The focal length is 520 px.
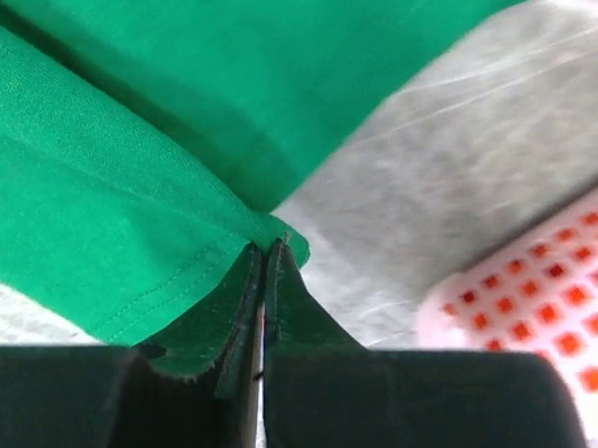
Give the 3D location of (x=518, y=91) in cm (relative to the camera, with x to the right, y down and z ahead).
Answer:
(7.4, -4.5, 17.1)

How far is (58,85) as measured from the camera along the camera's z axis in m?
0.133

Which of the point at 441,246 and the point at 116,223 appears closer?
the point at 116,223

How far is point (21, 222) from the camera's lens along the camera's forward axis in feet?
0.528

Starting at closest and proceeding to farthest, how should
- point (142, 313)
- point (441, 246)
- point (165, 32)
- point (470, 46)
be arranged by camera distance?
point (165, 32) < point (470, 46) < point (142, 313) < point (441, 246)

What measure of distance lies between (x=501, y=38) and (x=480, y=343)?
0.103 metres

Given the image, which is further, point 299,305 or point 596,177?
point 596,177

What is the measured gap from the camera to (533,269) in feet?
0.623

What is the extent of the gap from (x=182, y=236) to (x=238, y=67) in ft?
0.198

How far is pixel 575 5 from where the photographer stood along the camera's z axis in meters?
0.155

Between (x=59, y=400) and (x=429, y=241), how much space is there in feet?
0.628

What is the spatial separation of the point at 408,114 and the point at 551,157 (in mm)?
65

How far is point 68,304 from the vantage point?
18.6 cm

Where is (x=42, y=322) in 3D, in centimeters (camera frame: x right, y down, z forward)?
(-9.9, 3.8, 19.9)

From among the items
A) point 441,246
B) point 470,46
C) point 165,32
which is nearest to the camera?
point 165,32

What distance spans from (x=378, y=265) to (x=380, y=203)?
0.033m

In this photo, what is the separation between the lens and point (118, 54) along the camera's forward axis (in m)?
0.137

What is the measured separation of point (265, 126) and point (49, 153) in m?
0.064

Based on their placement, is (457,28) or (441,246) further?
(441,246)

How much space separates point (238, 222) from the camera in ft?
0.534

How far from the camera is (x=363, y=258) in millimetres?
210

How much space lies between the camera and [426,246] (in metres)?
0.213

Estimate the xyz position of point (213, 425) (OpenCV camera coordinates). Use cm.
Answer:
(-0.9, 2.0, 5.2)
